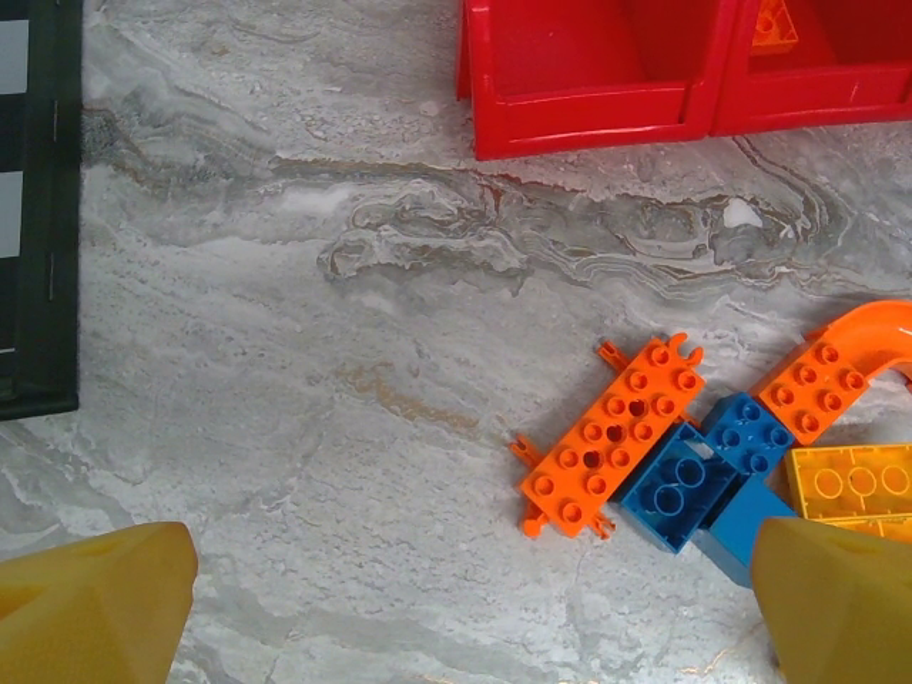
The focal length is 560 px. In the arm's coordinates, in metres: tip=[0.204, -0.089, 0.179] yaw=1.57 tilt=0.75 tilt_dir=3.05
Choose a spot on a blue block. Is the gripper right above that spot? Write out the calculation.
Blue block: pixel (670, 498)
Spot straight below the gripper: (439, 529)
Offset right in the image ≈ 0.100 m
Offset up in the image ≈ 0.014 m
Image right, in the arm's axes = (cos(yaw), sin(yaw)) = (cos(1.57), sin(1.57)) = (0.001, 1.000)
Image up, in the arm's axes = (-sin(yaw), cos(yaw)) = (-1.000, 0.001)
Move = offset right × image right + offset up × image up = 0.100 × (0.001, 1.000) + 0.014 × (-1.000, 0.001) = (-0.014, 0.100) m
Goal = tip + move = (0.204, -0.089) + (-0.014, 0.100) = (0.190, 0.011) m
Length of the move = √((-0.014)² + 0.100²) = 0.101 m
Lined up (within 0.02 m)? 0.101 ≥ 0.02, so no
